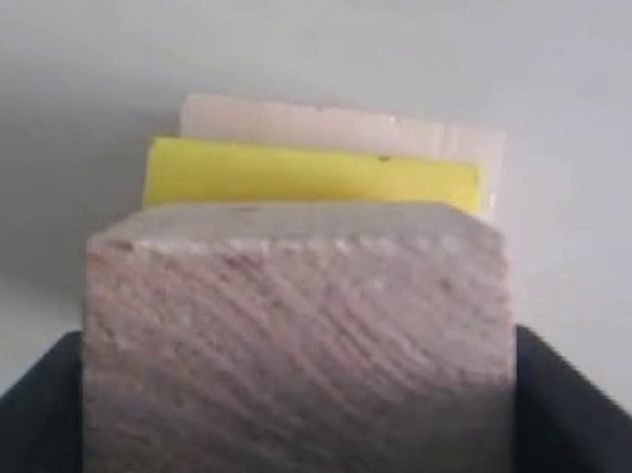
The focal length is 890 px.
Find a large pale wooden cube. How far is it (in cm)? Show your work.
Pixel: (301, 364)
Opposite edges: (85, 409), (512, 409)
Size in the image = 512 - 85 = 427 px
True size ≈ 4.5 cm
Distance from the camera = focal length × true size / size in the image = 890 × 4.5 / 427 = 9.4 cm
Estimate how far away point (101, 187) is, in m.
0.308
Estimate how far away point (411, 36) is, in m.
0.299
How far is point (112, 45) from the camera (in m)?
0.309
